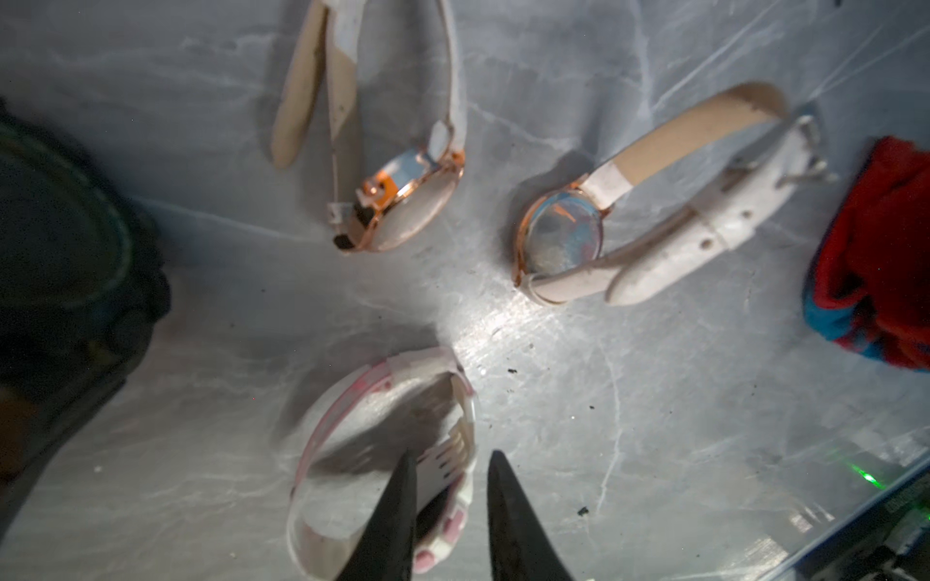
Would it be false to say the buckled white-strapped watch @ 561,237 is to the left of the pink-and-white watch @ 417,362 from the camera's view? yes
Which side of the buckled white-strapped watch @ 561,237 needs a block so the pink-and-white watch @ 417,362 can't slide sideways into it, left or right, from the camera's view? left
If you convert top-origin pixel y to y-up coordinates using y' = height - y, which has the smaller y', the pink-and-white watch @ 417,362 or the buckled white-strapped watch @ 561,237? the pink-and-white watch
